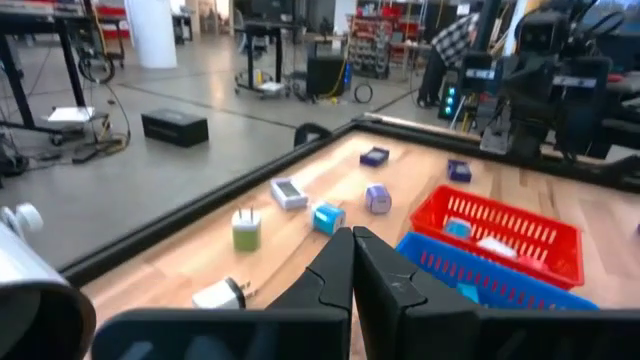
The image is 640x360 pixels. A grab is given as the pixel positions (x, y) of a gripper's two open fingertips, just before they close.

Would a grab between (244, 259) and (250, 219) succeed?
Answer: Yes

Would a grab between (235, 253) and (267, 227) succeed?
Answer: Yes

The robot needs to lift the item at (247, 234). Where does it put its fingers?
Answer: [[223, 239], [270, 235]]

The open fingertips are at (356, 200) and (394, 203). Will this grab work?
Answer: Yes

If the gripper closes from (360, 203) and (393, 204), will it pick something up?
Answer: Yes

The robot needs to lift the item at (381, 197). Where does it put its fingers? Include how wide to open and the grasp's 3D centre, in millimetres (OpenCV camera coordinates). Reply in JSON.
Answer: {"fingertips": [[357, 200], [397, 207]], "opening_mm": 57, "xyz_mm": [76, 30, 455]}

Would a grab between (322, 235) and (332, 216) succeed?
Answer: Yes

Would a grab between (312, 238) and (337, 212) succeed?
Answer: Yes

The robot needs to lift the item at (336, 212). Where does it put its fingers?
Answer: [[295, 220], [356, 233]]

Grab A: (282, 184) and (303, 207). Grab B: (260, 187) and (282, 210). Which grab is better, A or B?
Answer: A

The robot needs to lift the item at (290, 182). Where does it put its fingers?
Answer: [[262, 199], [310, 192]]

